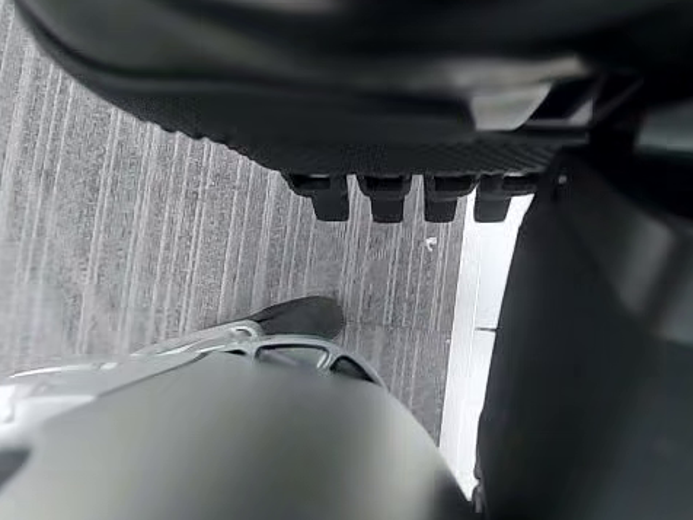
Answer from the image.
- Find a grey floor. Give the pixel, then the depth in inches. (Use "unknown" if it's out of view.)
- (95,204), 24.5 inches
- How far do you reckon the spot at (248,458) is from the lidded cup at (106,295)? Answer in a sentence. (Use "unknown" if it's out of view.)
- unknown
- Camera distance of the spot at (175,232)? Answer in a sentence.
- The depth of the spot at (175,232) is 24.3 inches.
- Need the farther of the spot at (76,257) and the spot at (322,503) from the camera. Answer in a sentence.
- Of the spot at (76,257) and the spot at (322,503), the camera is farther from the spot at (76,257).
